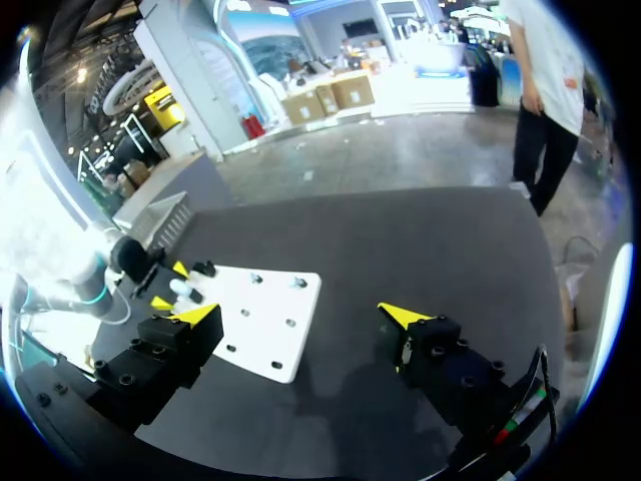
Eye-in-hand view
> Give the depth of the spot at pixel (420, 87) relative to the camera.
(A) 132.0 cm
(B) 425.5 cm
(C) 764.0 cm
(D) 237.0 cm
D
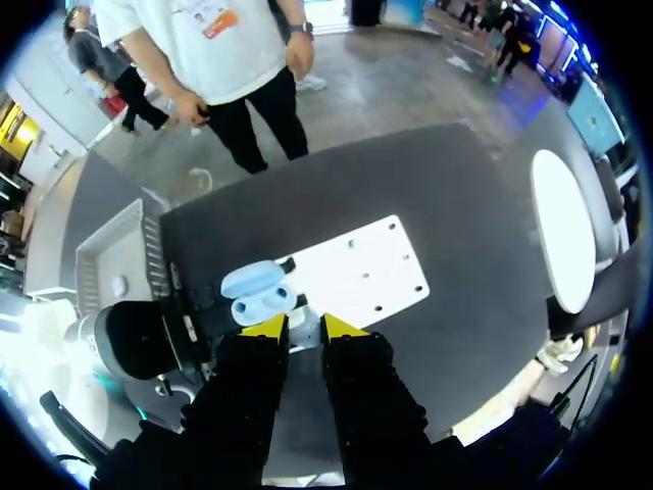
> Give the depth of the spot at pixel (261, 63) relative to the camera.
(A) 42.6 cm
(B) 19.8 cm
A
